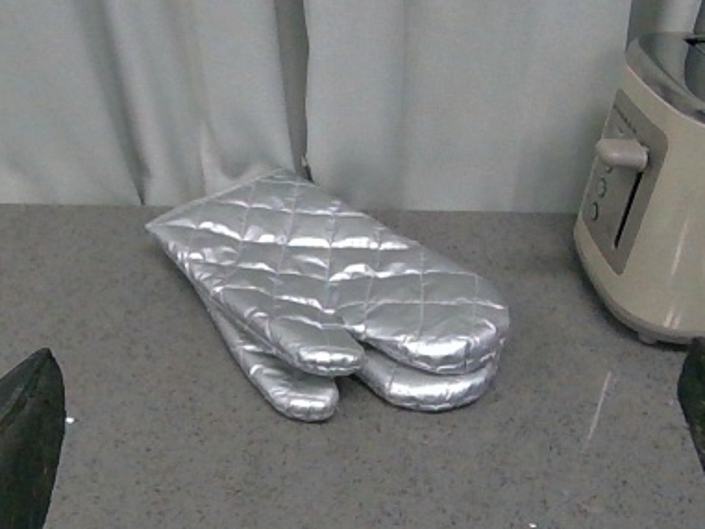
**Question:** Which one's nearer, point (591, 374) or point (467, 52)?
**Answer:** Point (591, 374) is closer to the camera.

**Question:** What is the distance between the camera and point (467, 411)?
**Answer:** 49 centimeters, roughly.

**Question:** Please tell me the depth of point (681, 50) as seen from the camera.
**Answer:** 54 centimeters or so.

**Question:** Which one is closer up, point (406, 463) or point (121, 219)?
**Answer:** Point (406, 463) sits closer.

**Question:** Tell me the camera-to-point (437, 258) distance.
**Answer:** Maybe 56 centimeters.

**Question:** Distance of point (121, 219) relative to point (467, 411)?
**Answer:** 35 centimeters or so.

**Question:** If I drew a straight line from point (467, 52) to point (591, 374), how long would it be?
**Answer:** The distance is about 27 centimeters.

